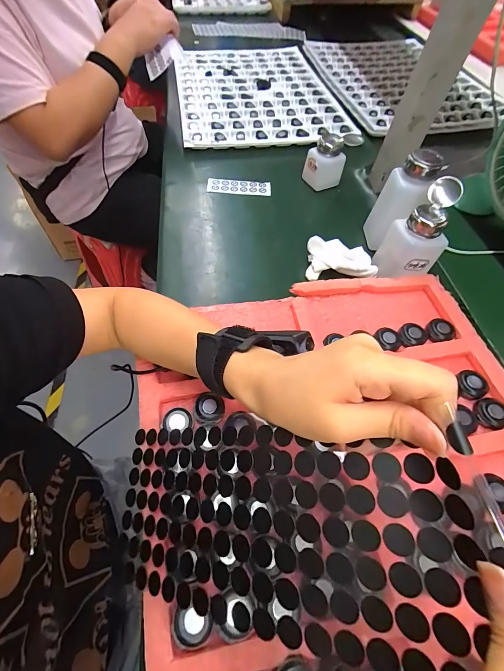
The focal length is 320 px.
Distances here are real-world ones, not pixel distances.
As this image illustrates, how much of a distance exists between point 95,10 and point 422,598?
1.14m

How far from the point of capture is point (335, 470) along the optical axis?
185mm

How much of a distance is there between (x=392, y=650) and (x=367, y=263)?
0.38 m

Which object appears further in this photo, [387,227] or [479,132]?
[479,132]

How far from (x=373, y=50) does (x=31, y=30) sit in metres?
0.87

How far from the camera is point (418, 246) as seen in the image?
1.242 feet

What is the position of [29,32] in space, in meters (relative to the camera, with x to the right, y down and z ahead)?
(-0.390, -0.531, 0.482)

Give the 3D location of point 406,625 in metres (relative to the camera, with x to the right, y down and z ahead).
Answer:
(0.069, 0.130, 0.159)

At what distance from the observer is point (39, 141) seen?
0.53 meters

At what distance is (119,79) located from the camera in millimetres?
555

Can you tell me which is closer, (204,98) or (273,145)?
(273,145)

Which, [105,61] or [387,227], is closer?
[387,227]

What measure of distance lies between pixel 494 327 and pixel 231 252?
0.39 meters

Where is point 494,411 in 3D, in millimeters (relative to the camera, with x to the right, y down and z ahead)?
(237, 72, 338)

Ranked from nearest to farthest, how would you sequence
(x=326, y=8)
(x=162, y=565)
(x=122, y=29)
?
(x=162, y=565) < (x=122, y=29) < (x=326, y=8)

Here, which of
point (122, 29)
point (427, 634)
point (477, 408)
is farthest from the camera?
point (122, 29)

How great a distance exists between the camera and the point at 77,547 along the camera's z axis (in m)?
0.29

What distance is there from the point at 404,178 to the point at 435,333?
19.5 centimetres

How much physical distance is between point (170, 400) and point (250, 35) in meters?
1.34

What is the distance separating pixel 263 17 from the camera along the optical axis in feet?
3.38

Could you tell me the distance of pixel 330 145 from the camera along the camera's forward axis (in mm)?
490

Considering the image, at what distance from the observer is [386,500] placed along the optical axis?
0.17m

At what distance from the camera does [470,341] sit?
1.233 ft
